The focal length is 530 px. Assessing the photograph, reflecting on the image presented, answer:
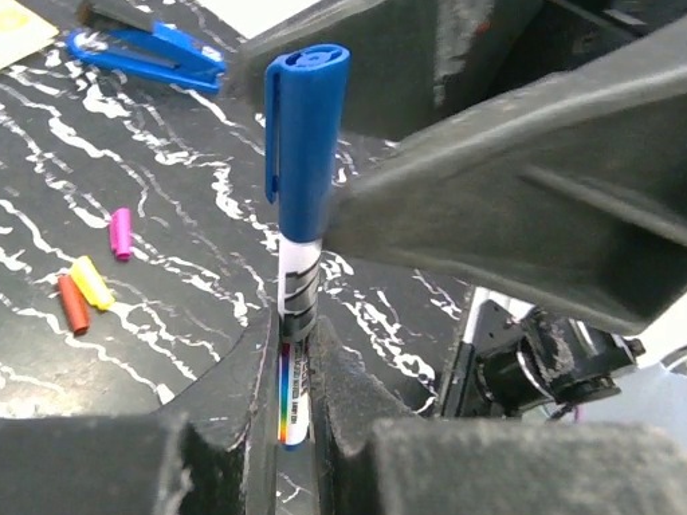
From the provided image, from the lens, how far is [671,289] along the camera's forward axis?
4.48 inches

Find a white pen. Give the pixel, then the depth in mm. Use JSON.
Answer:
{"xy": [298, 275], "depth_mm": 124}

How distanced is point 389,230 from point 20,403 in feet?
1.047

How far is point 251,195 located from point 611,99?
17.42 inches

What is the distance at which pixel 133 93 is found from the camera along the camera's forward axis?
19.53 inches

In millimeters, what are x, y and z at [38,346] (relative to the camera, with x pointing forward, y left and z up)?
(334, 204, -60)

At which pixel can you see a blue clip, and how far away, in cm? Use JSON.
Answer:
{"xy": [150, 54], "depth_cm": 51.7}

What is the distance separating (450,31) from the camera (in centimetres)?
13.2

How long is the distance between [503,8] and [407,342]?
40.5 cm

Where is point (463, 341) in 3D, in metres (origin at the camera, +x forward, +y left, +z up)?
(0.557, -0.123, -0.087)

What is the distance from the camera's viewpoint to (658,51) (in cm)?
8.9

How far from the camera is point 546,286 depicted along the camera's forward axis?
0.112m

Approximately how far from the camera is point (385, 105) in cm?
13.7

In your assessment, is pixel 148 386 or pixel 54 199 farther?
pixel 54 199

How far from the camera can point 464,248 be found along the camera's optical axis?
103 millimetres

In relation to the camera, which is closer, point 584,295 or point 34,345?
point 584,295

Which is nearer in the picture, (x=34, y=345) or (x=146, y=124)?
(x=34, y=345)

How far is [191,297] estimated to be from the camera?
1.363 feet

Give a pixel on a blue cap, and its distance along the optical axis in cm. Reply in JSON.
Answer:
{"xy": [306, 140], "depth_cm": 9.9}

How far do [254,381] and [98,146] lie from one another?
1.372ft
